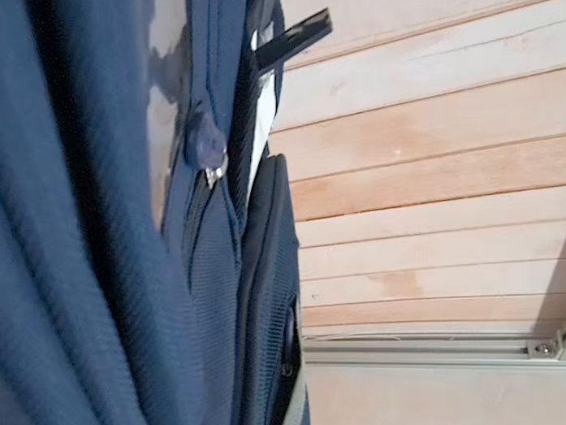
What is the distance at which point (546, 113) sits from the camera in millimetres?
619

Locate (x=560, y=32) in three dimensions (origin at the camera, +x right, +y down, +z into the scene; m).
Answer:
(0.193, -0.119, 0.561)

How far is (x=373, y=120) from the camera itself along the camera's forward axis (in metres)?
0.607

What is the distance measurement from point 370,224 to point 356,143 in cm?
12.3

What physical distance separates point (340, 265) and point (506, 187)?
0.616 feet

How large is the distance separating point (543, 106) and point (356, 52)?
0.175 m

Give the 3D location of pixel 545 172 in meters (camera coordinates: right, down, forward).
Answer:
(0.233, -0.025, 0.674)

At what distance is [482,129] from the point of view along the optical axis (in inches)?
24.73

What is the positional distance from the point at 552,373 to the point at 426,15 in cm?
55.4

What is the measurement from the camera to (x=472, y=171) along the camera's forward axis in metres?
0.668

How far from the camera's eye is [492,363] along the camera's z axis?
2.897ft

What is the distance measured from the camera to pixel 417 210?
0.708m

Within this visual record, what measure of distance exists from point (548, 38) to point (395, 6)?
0.403 feet

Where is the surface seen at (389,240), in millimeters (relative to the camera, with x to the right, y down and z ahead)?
(115, 37, 745)

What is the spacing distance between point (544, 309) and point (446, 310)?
10.5cm

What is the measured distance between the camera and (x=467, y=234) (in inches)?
29.13

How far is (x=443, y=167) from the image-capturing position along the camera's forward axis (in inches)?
25.98

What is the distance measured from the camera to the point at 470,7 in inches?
21.05
